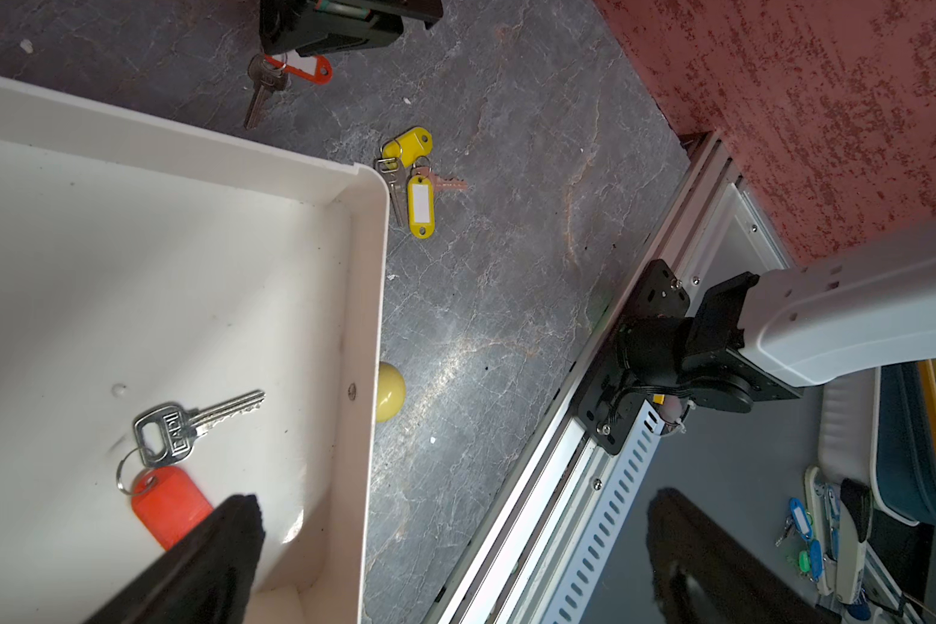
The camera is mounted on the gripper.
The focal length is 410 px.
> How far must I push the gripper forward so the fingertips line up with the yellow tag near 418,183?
10.7 inches or so.
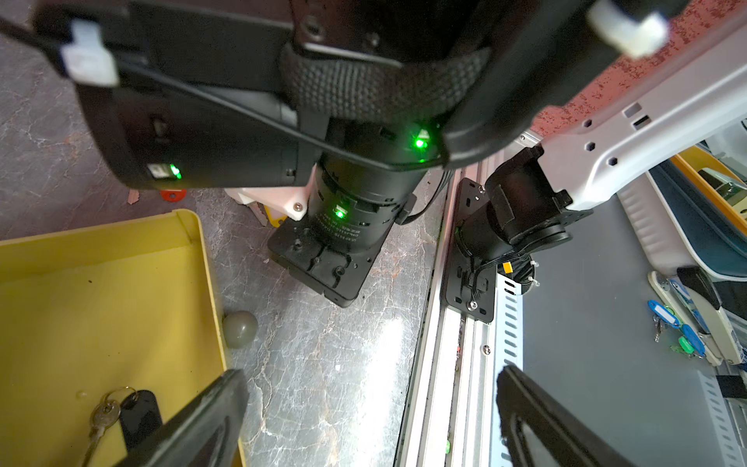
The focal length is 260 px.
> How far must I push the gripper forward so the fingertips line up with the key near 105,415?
2.1 inches or so.
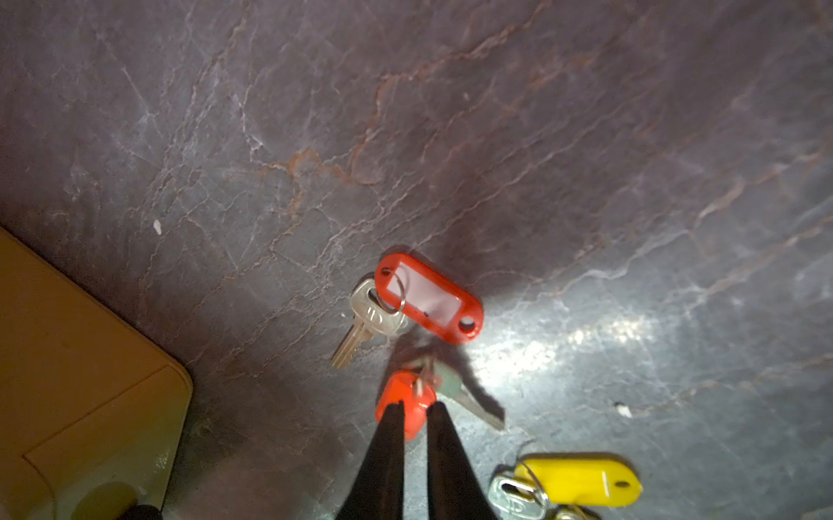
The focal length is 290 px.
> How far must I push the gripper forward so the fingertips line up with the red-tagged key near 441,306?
1.5 inches or so.
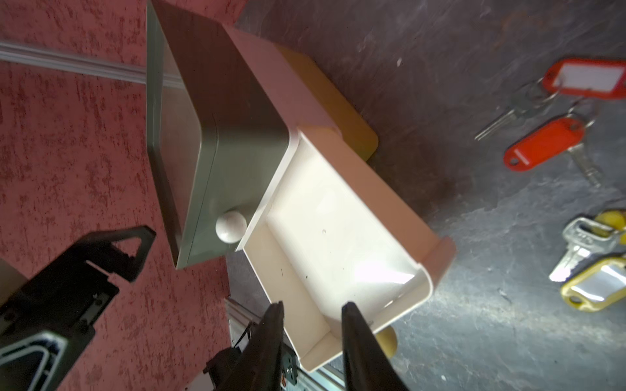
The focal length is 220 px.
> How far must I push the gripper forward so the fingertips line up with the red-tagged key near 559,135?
4.2 inches or so.
